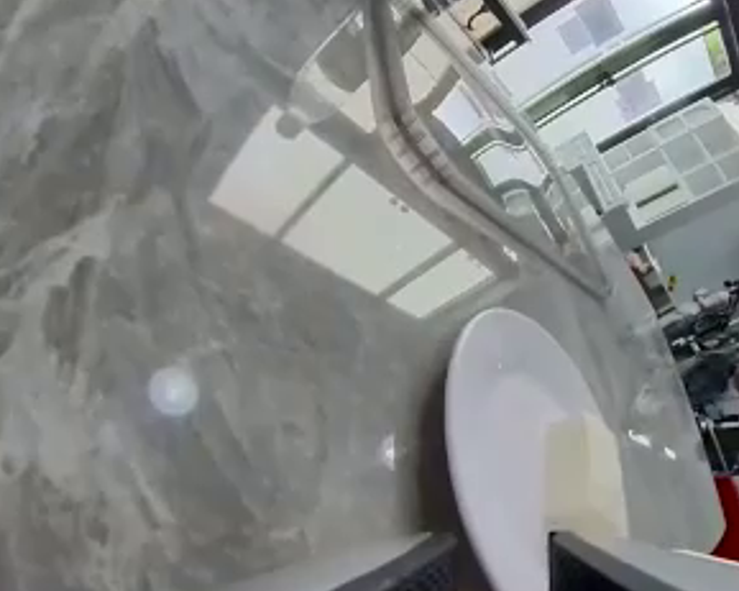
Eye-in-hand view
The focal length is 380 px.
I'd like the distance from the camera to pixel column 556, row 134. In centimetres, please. 337.3 cm.
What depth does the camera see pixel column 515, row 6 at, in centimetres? 261.4 cm.
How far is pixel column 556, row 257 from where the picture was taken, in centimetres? 31.1 cm.
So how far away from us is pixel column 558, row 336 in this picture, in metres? 0.244 m.
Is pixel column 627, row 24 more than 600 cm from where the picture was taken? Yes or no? No.
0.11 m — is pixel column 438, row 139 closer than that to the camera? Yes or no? No.
